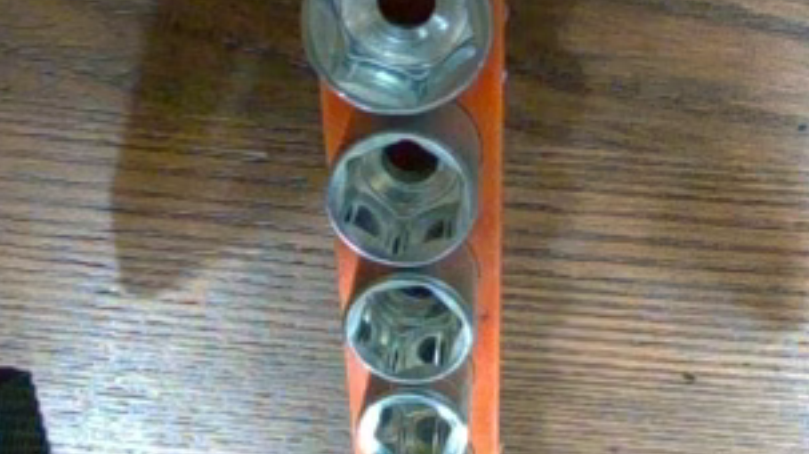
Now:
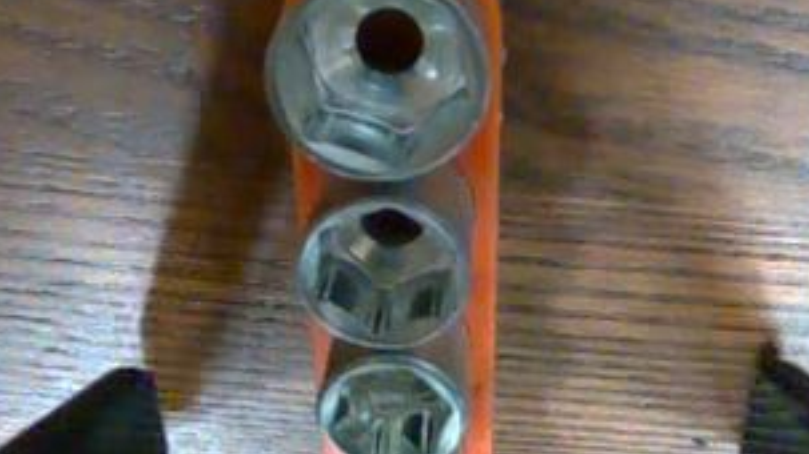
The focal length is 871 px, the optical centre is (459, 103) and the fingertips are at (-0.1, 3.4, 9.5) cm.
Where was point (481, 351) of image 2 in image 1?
[489, 277]
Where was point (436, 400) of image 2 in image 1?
[447, 320]
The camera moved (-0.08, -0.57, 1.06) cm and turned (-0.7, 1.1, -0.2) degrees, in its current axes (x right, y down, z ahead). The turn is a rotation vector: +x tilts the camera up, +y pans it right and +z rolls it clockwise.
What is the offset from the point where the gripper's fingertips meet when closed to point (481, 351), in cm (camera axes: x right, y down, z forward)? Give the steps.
Same point in image 1: (489, 277)
Lens distortion: small
Corrected for the turn = (489, 277) rotated by (0.7, -1.1, 0.2) degrees = (472, 266)
Shift in y = 266 - 351 = -85 px
Pixels from centre = 266 - 103 = 163 px
Depth = (focal length * move down - pixels from centre * move ahead) / shift = (871 * (-0.57) - 163 * 1.06) / (-85) = (-496.47 - 172.78) / (-85) = -669.25 / (-85) = 7.9 cm
Right of the camera = (x - centre x) * depth / focal length = (481 - 459) * 7.9 / 871 = 0.2 cm
Down from the camera = (y - centre y) * depth / focal length = (351 - 103) * 7.9 / 871 = 2.2 cm
From the fingertips = (right, down, depth) - fingertips = (0.2, 2.2, 7.9) - (-0.1, 3.4, 9.5) = (0.3, -1.2, -1.6) cm
Is that point where the fingertips would close? maybe
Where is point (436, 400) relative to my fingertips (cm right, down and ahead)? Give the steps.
Same point in image 1: (447, 320)
Lens distortion: small
Corrected for the turn = (447, 320) rotated by (0.7, -1.1, 0.2) degrees = (430, 309)
Shift in y = 309 - 400 = -91 px
Pixels from centre = 309 - 103 = 206 px
Depth = (focal length * move down - pixels from centre * move ahead) / shift = (871 * (-0.57) - 206 * 1.06) / (-91) = (-496.47 - 218.36) / (-91) = -714.83 / (-91) = 7.9 cm
Right of the camera = (x - centre x) * depth / focal length = (436 - 459) * 7.9 / 871 = -0.2 cm
Down from the camera = (y - centre y) * depth / focal length = (400 - 103) * 7.9 / 871 = 2.7 cm
From the fingertips = (right, down, depth) - fingertips = (-0.2, 2.7, 7.9) - (-0.1, 3.4, 9.5) = (-0.1, -0.7, -1.6) cm
Is that point where the fingertips would close? maybe
